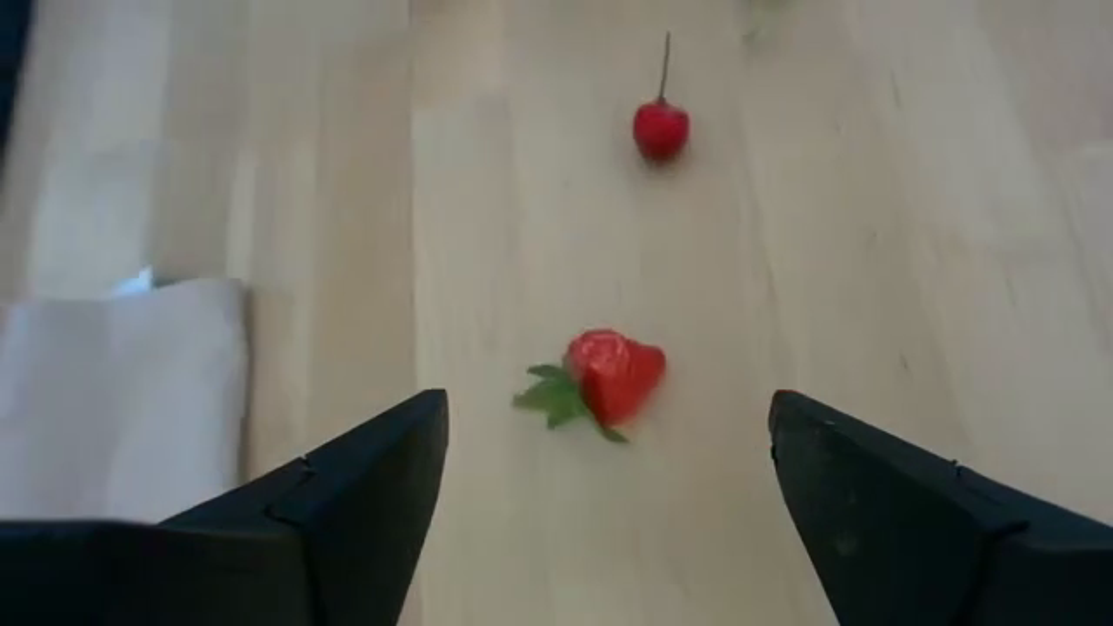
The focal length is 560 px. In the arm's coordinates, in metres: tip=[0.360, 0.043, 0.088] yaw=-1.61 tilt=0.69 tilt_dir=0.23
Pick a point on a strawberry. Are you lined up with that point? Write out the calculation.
Strawberry: at (600, 388)
Where the gripper would land if lowered vertically: (652, 454)
Gap right in the image ≈ -0.014 m
Gap up in the image ≈ 0.020 m
Image right, in the arm's axes = (cos(yaw), sin(yaw)) = (cos(-1.61), sin(-1.61)) = (-0.039, -0.999)
Image up, in the arm's axes = (-sin(yaw), cos(yaw)) = (0.999, -0.039)
Move = gap right · image right + gap up · image up = -0.014 · (-0.039, -0.999) + 0.020 · (0.999, -0.039) = (0.021, 0.013) m
Target = tip + move = (0.360, 0.043) + (0.021, 0.013) = (0.381, 0.056) m
Length of the move = √(0.021² + 0.013²) = 0.025 m
Lined up (within 0.02 m)? 0.025 ≥ 0.02, so no
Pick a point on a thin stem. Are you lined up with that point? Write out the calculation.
Thin stem: at (666, 32)
Where the gripper would land if lowered vertically: (652, 454)
Gap right in the image ≈ 0.017 m
Gap up in the image ≈ 0.180 m
Image right, in the arm's axes = (cos(yaw), sin(yaw)) = (cos(-1.61), sin(-1.61)) = (-0.039, -0.999)
Image up, in the arm's axes = (-sin(yaw), cos(yaw)) = (0.999, -0.039)
Move = gap right · image right + gap up · image up = 0.017 · (-0.039, -0.999) + 0.180 · (0.999, -0.039) = (0.179, -0.024) m
Target = tip + move = (0.360, 0.043) + (0.179, -0.024) = (0.539, 0.019) m
Length of the move = √(0.179² + (-0.024)²) = 0.181 m
Lined up (within 0.02 m)? 0.181 ≥ 0.02, so no
